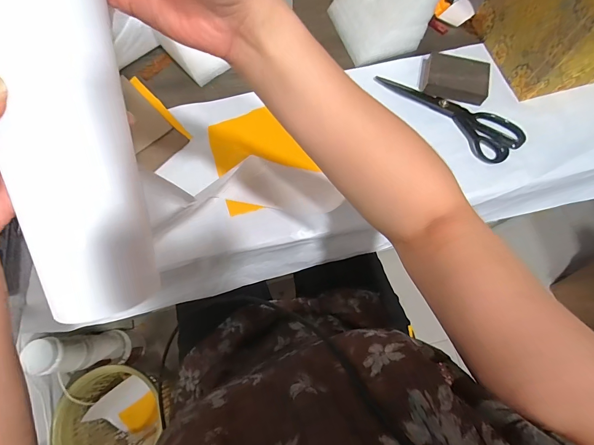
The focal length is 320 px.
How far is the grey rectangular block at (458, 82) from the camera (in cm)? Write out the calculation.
Edges: (420, 70), (489, 84)
Actual span ≈ 11.6 cm
Apparent span = sqrt((489 - 420)^2 + (84 - 70)^2) = 70 px
Depth = focal length * actual span / apparent span = 320 * 11.6 / 70 = 53.0 cm
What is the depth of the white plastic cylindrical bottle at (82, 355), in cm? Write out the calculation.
Edges: (19, 359), (131, 346)
Actual span ≈ 29.3 cm
Apparent span = sqrt((131 - 19)^2 + (359 - 346)^2) = 113 px
Depth = focal length * actual span / apparent span = 320 * 29.3 / 113 = 83.0 cm
